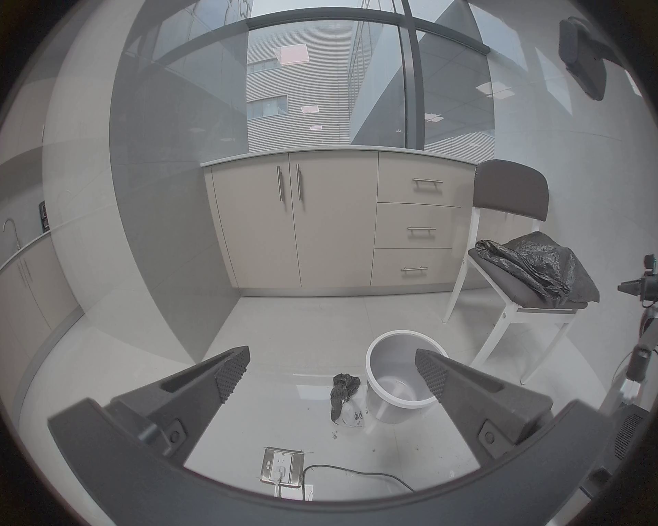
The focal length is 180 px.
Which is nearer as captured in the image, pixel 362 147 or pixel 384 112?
pixel 362 147

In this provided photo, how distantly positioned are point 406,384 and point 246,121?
1737 millimetres

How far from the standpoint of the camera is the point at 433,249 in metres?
0.85

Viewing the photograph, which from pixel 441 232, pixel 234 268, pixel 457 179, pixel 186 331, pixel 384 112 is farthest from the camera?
pixel 384 112

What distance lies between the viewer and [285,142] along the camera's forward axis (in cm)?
110.8

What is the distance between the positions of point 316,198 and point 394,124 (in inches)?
37.31

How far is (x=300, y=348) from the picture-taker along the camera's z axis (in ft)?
2.39

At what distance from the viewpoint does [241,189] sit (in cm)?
70.8

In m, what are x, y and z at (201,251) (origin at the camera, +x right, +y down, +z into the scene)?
(-0.572, -0.054, 0.688)

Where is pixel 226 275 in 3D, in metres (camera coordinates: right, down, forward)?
(-0.569, 0.067, 0.899)

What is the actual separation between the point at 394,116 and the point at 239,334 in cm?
170.4

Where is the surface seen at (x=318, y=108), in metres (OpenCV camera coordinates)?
(-0.073, -1.086, 0.991)

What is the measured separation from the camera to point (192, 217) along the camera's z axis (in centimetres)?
61.8

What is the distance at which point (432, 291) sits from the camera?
3.402 feet

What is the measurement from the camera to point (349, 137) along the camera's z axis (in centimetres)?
109.4

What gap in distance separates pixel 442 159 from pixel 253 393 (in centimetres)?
123.8

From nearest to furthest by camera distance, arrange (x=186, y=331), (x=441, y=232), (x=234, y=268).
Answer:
(x=186, y=331)
(x=441, y=232)
(x=234, y=268)

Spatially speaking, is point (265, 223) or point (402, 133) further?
point (402, 133)

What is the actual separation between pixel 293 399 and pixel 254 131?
1589 mm

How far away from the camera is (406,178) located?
69.3 centimetres

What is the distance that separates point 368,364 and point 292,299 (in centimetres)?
71.5

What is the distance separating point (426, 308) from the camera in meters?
0.93

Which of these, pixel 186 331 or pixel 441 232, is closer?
pixel 186 331
